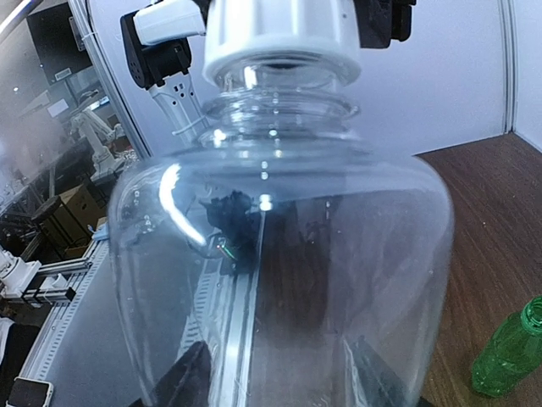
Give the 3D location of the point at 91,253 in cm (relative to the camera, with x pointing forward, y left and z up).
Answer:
(73.7, 55.6, -15.5)

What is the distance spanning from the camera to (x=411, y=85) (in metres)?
0.59

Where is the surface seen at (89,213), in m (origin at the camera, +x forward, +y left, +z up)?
(2.458, 1.854, -0.114)

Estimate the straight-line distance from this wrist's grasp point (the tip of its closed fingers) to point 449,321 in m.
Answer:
0.33

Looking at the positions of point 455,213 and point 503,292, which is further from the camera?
point 455,213

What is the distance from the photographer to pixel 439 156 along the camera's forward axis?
1.997 ft

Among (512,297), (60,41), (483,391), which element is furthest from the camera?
(60,41)

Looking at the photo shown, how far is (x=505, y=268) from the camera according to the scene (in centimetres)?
32.8

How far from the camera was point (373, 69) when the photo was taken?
0.58m

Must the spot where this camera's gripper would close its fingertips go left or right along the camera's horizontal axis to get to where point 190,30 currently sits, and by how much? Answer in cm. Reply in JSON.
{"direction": "left", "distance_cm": 9.4}

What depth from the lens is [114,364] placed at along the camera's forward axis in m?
0.40

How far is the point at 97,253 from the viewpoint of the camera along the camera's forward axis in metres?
0.72

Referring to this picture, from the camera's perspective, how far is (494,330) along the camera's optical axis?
10.58 inches

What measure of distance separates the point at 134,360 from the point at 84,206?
2.63m

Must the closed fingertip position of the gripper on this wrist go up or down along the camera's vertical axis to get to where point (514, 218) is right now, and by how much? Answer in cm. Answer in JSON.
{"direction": "up", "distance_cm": 2.5}

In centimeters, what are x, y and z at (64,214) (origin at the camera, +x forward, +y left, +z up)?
(212.1, 190.5, -11.9)

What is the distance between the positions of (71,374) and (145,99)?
645mm

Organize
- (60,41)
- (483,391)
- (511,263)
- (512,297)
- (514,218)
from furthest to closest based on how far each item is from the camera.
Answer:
(60,41), (514,218), (511,263), (512,297), (483,391)

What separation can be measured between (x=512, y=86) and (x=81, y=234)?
3.04 metres

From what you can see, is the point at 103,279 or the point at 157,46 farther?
the point at 103,279

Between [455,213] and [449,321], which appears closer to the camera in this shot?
[449,321]

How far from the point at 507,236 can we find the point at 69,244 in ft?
9.65

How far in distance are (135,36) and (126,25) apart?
0.02 m

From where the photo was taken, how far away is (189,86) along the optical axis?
0.42 m

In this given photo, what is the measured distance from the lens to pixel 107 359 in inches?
16.11

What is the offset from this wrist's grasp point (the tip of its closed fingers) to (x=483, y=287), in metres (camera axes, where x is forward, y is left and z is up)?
(0.232, -0.296, -0.067)

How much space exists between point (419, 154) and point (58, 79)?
1002mm
